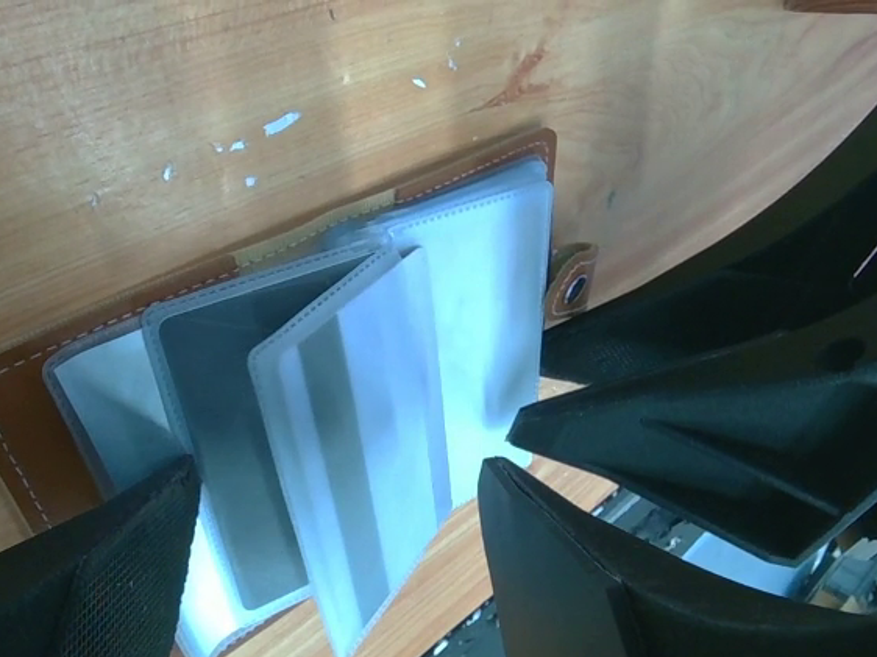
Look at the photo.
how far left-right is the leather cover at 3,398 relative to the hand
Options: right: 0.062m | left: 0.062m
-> left: 0.062m
